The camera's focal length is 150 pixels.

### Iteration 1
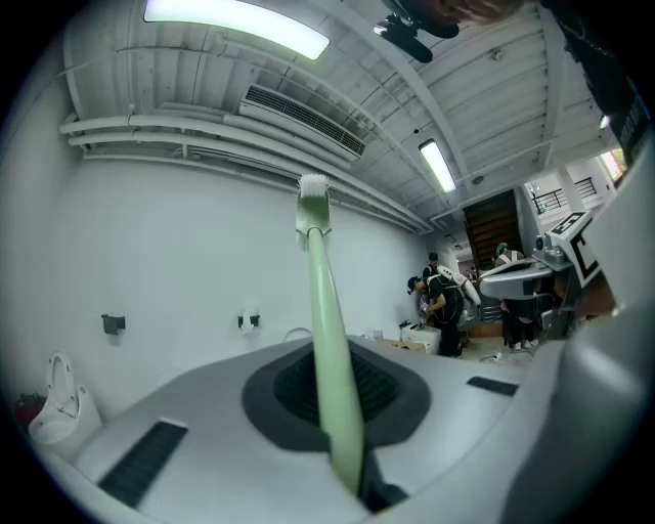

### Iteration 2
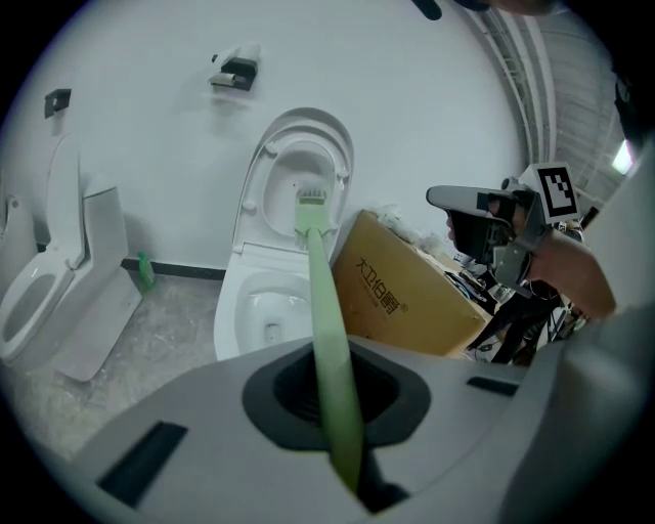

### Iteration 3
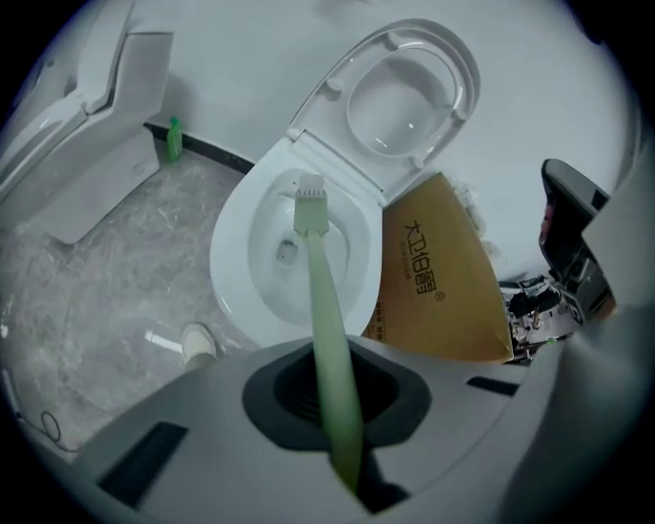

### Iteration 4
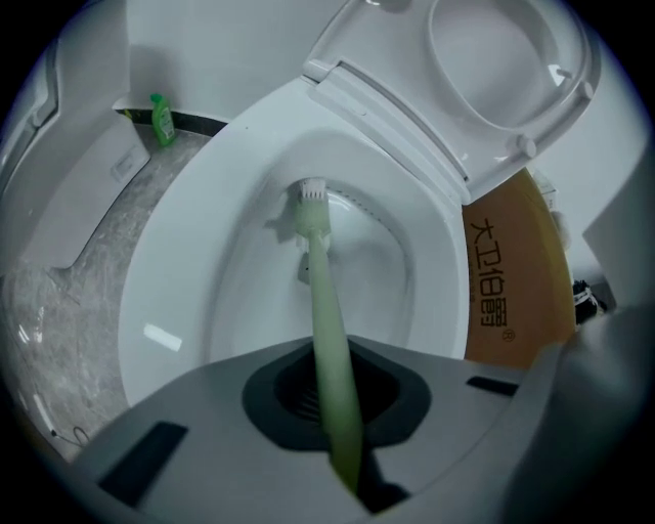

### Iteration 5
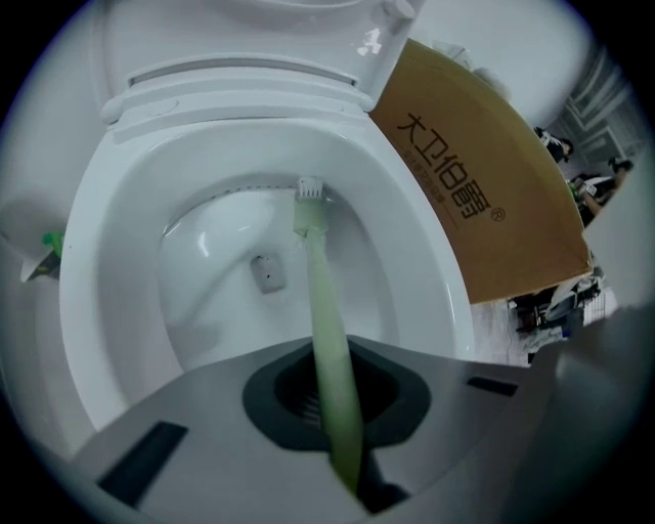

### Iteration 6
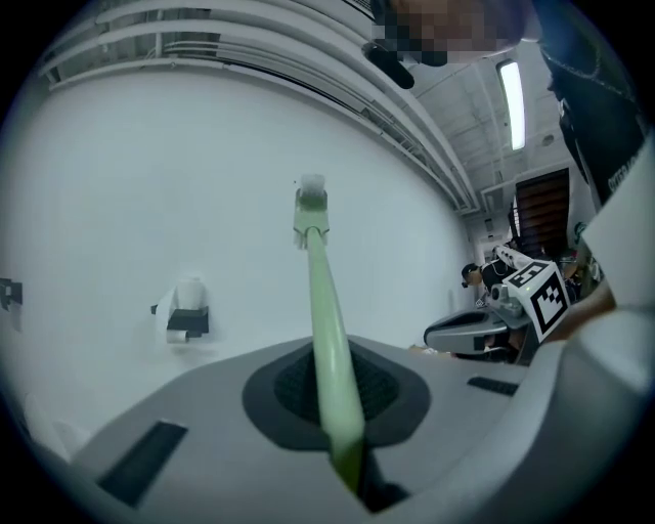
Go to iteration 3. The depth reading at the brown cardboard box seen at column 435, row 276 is 0.5 metres.
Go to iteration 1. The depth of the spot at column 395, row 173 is 2.0 metres.
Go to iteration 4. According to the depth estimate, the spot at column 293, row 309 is 0.3 metres from the camera.
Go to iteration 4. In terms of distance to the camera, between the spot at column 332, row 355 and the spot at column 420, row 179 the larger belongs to the spot at column 420, row 179.
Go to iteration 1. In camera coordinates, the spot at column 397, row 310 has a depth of 2.5 metres.
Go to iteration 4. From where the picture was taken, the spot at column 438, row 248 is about 0.2 metres away.
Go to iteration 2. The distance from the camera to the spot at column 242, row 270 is 0.5 metres.
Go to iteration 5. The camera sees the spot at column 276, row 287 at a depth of 0.3 metres.
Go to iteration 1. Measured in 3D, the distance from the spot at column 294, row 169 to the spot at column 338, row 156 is 0.5 metres.
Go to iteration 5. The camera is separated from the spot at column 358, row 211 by 0.2 metres.
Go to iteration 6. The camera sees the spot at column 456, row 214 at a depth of 2.6 metres.
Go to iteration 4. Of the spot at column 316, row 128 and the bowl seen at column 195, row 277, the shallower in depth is the bowl seen at column 195, row 277.
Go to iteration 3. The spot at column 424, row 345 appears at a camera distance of 0.4 metres.
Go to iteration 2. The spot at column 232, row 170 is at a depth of 0.5 metres.
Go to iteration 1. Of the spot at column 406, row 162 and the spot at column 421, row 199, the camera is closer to the spot at column 406, row 162.
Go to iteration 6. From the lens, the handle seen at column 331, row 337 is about 0.1 metres away.
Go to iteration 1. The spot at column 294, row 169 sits 1.4 metres from the camera.
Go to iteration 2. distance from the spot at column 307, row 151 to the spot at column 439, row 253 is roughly 0.7 metres
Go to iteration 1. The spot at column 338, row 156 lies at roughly 1.5 metres from the camera.
